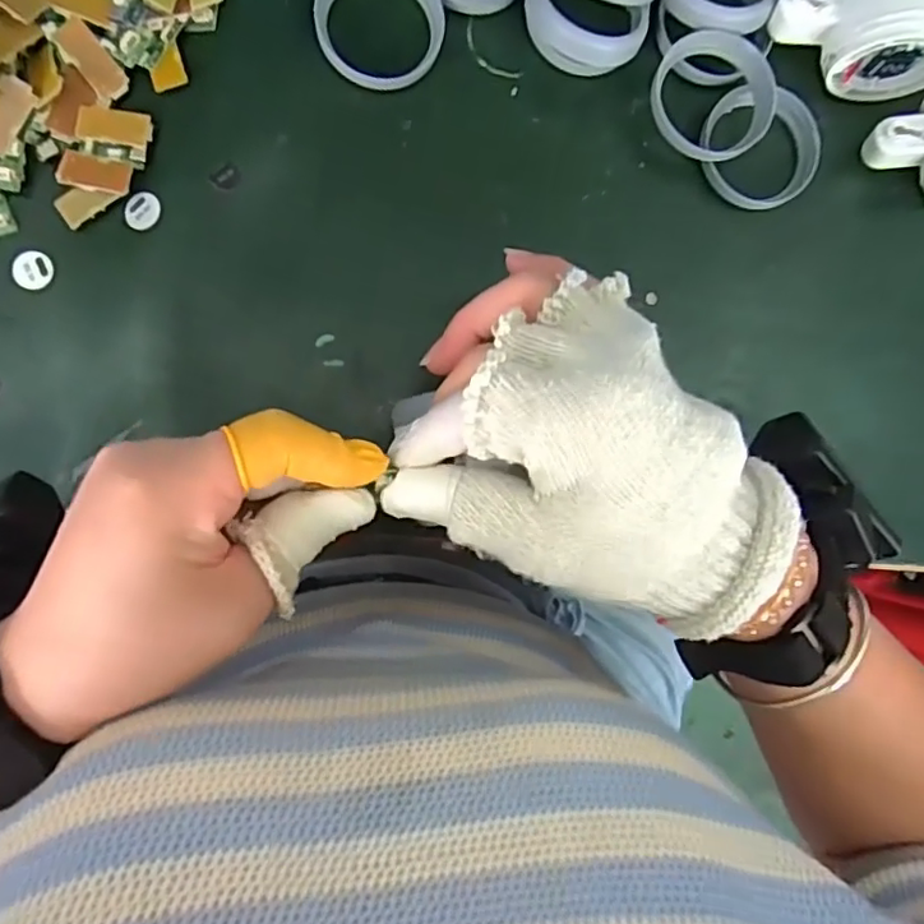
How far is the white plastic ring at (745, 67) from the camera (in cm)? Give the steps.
Edge pixels: (713, 30), (713, 162)
Real size ~ 6.4 cm
Size in the image = 162 - 30 = 132 px
Focal length ~ 710 px
Depth = focal length * real size / size in the image = 710 * 6.4 / 132 = 34.4 cm
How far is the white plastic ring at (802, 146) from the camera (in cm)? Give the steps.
Edge pixels: (749, 87), (750, 211)
Real size ~ 6.1 cm
Size in the image = sqrt((750 - 749)**2 + (211 - 87)**2) = 124 px
Depth = focal length * real size / size in the image = 710 * 6.1 / 124 = 34.9 cm
